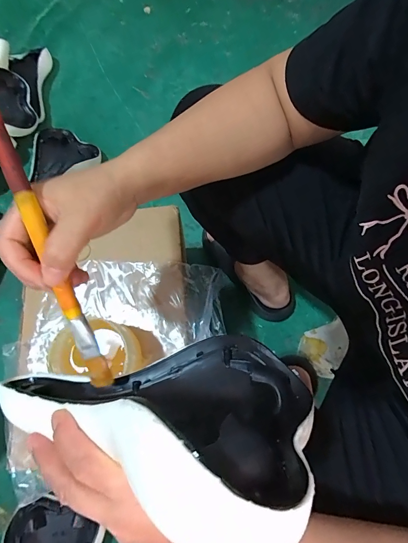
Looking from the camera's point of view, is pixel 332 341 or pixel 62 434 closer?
pixel 62 434

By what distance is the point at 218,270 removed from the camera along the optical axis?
520mm

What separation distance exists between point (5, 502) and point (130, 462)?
0.661m

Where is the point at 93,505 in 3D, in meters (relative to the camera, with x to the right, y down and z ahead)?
(-0.076, 0.158, 0.242)

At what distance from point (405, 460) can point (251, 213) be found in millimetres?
294

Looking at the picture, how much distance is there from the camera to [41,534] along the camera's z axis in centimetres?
60.9

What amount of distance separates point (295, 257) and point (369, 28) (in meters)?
0.263

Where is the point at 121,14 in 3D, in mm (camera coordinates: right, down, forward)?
(-265, -834, 951)

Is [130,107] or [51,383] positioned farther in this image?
[130,107]

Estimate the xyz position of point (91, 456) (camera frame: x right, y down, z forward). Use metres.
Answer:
(-0.075, 0.121, 0.231)

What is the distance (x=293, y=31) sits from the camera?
0.966 metres

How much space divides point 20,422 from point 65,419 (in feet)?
0.209

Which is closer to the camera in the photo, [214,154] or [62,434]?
[62,434]

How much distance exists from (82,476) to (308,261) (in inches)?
12.65

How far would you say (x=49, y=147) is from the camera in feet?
2.524

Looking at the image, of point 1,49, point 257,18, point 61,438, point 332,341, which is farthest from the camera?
point 257,18

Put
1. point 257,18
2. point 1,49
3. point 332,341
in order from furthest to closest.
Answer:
point 257,18 > point 1,49 > point 332,341

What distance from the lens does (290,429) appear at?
237 millimetres

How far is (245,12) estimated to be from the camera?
96.1 cm

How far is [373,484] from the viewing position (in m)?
0.334

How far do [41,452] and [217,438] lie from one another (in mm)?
156

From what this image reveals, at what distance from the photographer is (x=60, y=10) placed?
3.201ft

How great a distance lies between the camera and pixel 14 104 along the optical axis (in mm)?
745
